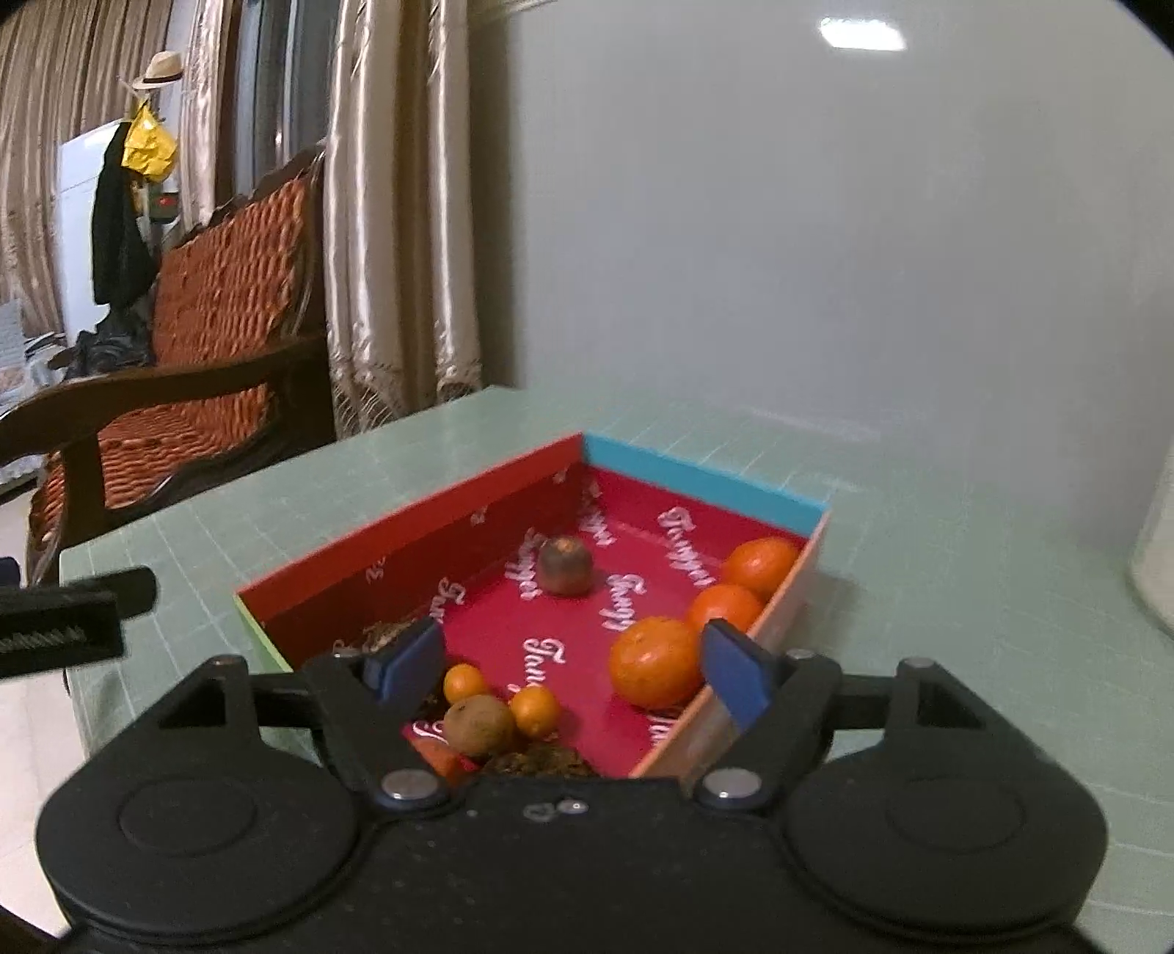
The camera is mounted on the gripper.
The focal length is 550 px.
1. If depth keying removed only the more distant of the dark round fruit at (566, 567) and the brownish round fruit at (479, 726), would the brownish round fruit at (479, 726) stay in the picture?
yes
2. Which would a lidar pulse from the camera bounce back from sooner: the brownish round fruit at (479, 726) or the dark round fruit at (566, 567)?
the brownish round fruit
